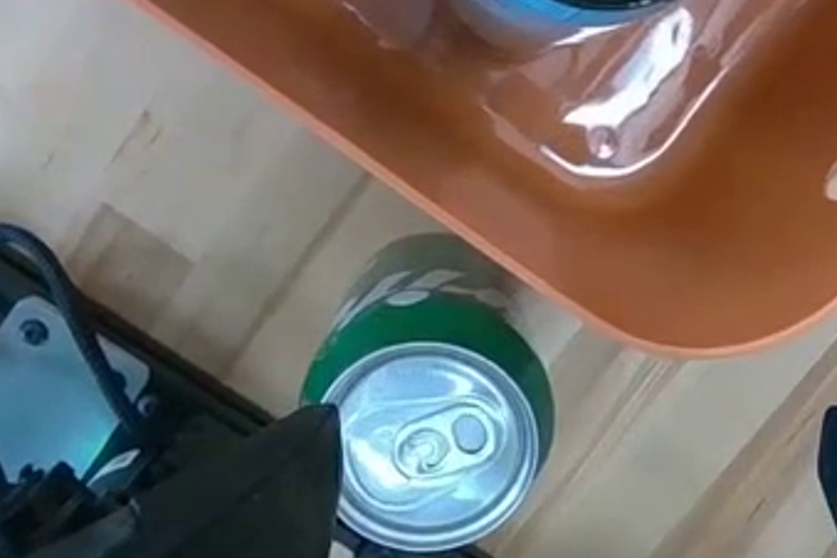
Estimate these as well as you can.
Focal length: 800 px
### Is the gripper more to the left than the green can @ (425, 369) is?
No.

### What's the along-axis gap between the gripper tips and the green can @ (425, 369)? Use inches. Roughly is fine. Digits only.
3

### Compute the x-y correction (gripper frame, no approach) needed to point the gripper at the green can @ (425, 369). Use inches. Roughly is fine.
left by 1; down by 1

